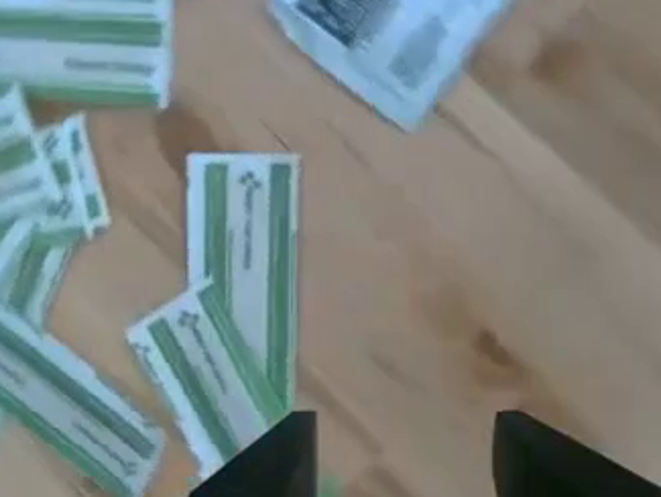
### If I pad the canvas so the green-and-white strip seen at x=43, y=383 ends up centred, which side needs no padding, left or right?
right

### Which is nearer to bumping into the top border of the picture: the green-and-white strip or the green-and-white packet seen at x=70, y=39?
the green-and-white packet

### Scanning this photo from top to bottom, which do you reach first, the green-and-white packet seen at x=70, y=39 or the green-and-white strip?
the green-and-white packet

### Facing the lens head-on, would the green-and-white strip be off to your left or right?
right

